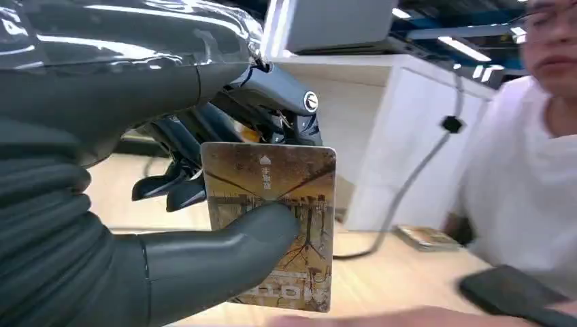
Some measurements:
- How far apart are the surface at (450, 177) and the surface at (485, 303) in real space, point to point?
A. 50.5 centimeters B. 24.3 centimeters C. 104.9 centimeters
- B
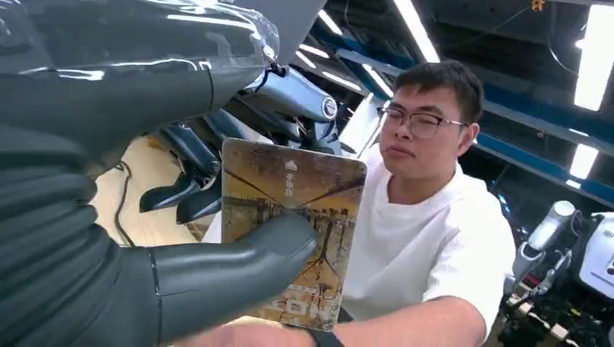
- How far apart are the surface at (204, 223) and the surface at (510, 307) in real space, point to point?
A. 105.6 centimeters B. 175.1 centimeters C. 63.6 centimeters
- B
